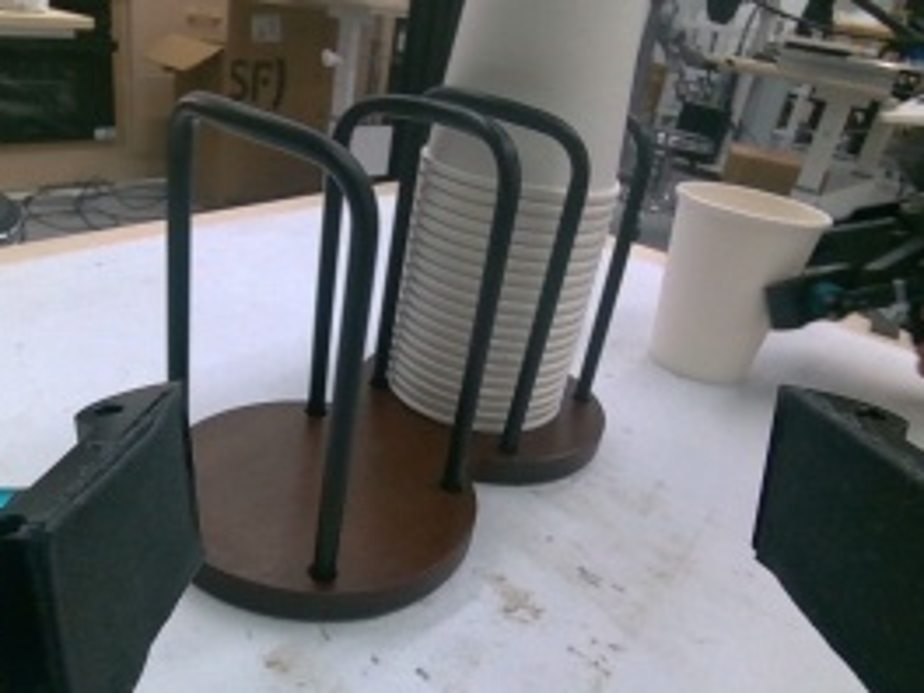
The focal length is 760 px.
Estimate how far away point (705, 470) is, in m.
0.326
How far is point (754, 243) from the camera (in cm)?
37.3
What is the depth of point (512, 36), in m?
0.242
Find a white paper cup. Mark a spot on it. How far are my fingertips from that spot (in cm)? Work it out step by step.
Where the fingertips would meet: pixel (474, 470), depth ≈ 11.4 cm
White paper cup: pixel (747, 232), depth ≈ 37.1 cm
Forward = object depth - fingertip depth = 37.1 - 11.4 = 25.7 cm
Right of the fingertips ≈ 15.6 cm
Down from the fingertips ≈ -9.9 cm
Straight-line distance = √(forward² + right² + down²) = √(25.7² + 15.6² + (-9.9)²) = 31.7 cm
